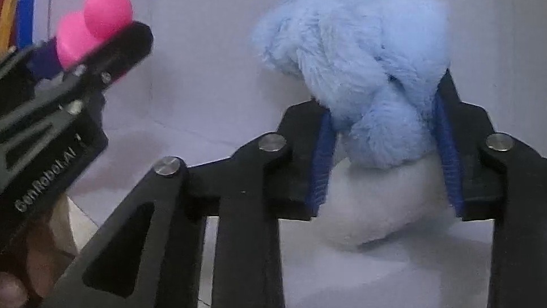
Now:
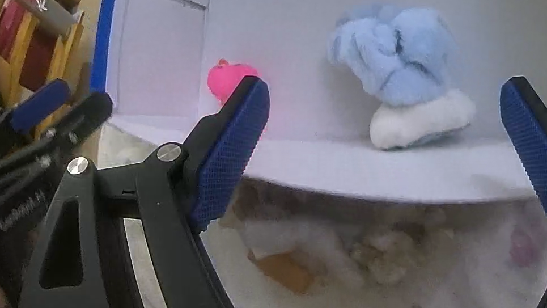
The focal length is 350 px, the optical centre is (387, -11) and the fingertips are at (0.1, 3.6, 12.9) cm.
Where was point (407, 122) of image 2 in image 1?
[383, 200]
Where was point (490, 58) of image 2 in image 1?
[508, 74]
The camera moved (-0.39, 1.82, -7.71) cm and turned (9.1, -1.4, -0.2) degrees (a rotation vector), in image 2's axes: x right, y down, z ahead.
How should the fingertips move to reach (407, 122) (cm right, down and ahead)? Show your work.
Match in image 1: (383, 200)
Lens distortion: noticeable, but triangulation still works here
With the camera's turn undone = (383, 200) rotated by (-9.1, 1.4, 0.2) degrees = (391, 285)
Disparity in y = 285 - 122 = 163 px
Pixels from centre = 285 - (-11) = 296 px
Depth = (focal length * move down - pixels from centre * move ahead) / disparity = (350 * 1.82 - 296 * (-7.71)) / 163 = (637 - (-2282.16)) / 163 = 2919.16 / 163 = 17.9 cm
Right of the camera ≈ 1.1 cm
Down from the camera ≈ 7.2 cm
From the fingertips = (right, down, depth) - fingertips = (1.1, 7.2, 17.9) - (0.1, 3.6, 12.9) = (1.0, 3.6, 5.0) cm
If I closed now, would that point be between the fingertips? no
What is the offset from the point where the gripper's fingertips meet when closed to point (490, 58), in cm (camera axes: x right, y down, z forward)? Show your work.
Match in image 1: (508, 74)
Lens distortion: small
With the camera's turn undone = (508, 74) rotated by (-9.1, 1.4, 0.2) degrees = (524, 137)
Disparity in y = 137 - 58 = 79 px
Pixels from centre = 137 - (-11) = 148 px
Depth = (focal length * move down - pixels from centre * move ahead) / disparity = (350 * 1.82 - 148 * (-7.71)) / 79 = (637 - (-1141.08)) / 79 = 1778.08 / 79 = 22.5 cm
Right of the camera ≈ 7.0 cm
Down from the camera ≈ 4.6 cm
From the fingertips = (right, down, depth) - fingertips = (7.0, 4.6, 22.5) - (0.1, 3.6, 12.9) = (6.9, 1.0, 9.6) cm
If I closed now, would that point be between the fingertips? no
